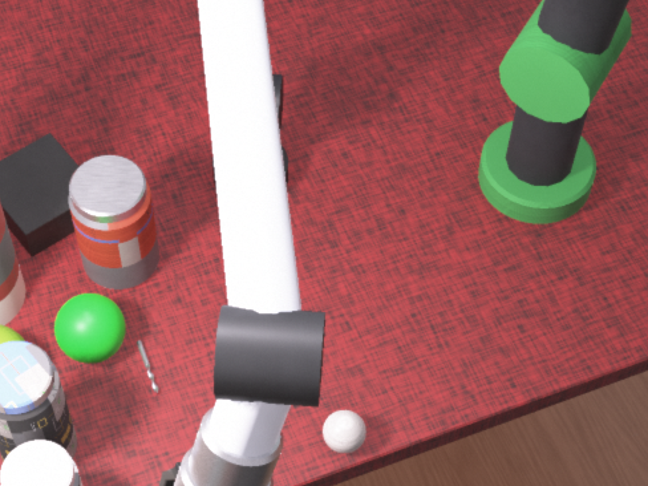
the box located at 36,193 distance from viewpoint: 138 cm
the ball located at 89,328 range from camera: 127 cm
larger camera distance the surface at 15,153 or the surface at 0,403: The surface at 15,153
the surface at 61,312 distance to camera: 128 cm
